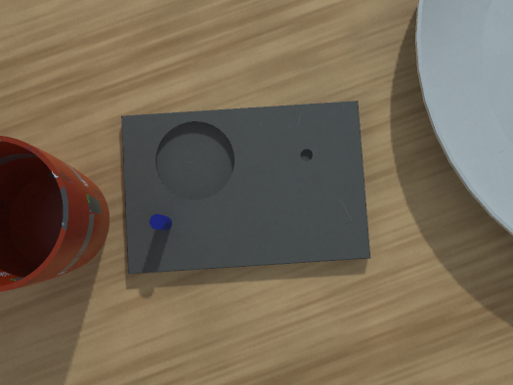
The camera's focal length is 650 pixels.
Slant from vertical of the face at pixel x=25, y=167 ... 4°
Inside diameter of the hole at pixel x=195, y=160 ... 0.04 m
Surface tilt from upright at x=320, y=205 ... 90°
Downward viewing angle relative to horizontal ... 85°
